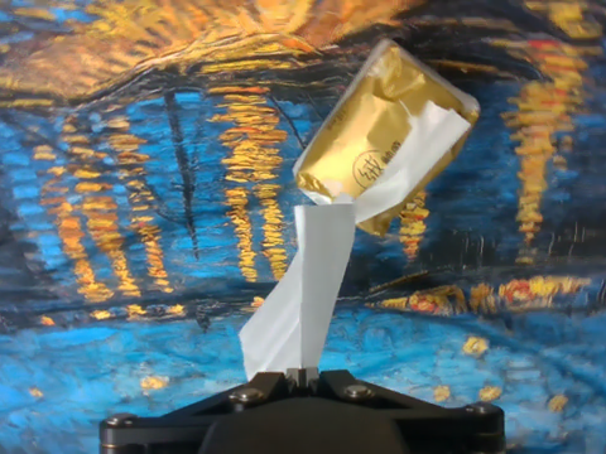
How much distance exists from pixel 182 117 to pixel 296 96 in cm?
9.6

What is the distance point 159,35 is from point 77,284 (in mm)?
253

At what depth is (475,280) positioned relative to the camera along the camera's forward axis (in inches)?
22.24

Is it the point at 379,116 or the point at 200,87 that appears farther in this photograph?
the point at 200,87

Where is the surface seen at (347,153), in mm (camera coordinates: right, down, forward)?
(34, -57, 436)

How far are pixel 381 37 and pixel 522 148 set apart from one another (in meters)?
0.161

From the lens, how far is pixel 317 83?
0.466 metres

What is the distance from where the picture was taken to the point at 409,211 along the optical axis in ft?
1.721

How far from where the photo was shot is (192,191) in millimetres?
508

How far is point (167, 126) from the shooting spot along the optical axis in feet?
1.575

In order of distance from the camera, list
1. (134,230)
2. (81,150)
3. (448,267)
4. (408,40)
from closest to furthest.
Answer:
(408,40), (81,150), (134,230), (448,267)

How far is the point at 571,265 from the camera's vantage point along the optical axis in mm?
561

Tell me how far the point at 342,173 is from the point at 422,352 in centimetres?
26.1

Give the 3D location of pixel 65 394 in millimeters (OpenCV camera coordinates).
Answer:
(-255, 179, 622)

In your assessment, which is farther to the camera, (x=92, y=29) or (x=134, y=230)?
(x=134, y=230)

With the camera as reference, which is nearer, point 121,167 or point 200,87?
point 200,87

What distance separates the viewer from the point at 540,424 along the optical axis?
2.182 feet

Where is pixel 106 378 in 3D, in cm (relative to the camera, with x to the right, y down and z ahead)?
(-20.8, 16.1, 61.4)

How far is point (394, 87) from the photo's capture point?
0.417 meters

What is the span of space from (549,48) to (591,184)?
0.453 feet

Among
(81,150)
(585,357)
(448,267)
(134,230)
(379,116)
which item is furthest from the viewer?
(585,357)

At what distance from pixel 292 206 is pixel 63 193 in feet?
0.660

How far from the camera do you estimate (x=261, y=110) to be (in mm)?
476
